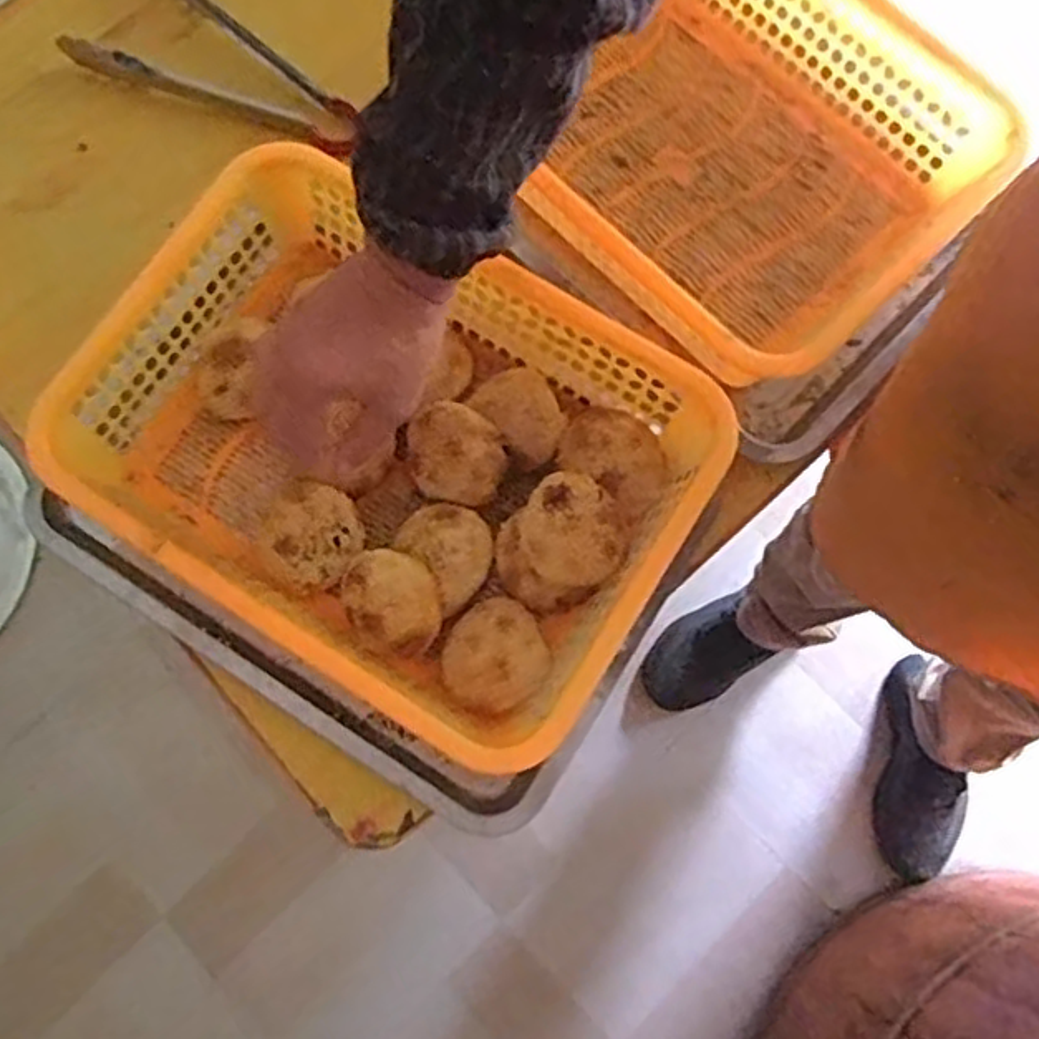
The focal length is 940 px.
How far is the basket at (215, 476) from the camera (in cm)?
58.3
